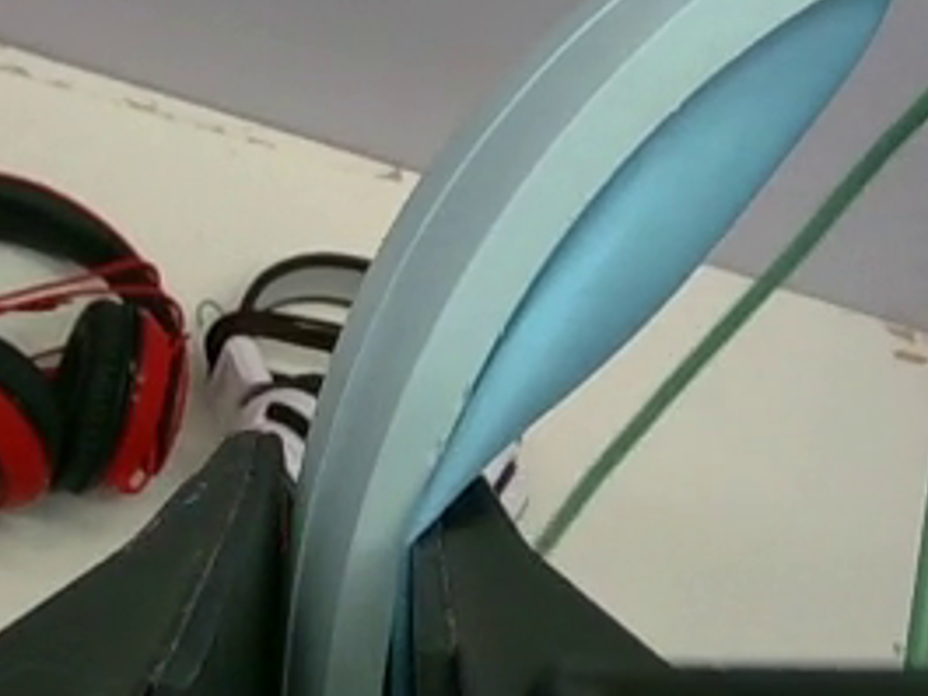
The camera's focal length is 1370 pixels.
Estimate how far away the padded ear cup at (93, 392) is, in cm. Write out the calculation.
Physical size ~ 8.4 cm
Endpoints: (85, 489), (102, 301)
Apparent size = sqrt((102 - 85)**2 + (489 - 301)**2) = 189 px
Distance = focal length * physical size / apparent size = 1370 * 8.4 / 189 = 60.9 cm
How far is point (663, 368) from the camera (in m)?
0.855
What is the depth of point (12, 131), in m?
0.742
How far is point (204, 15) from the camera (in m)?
0.755
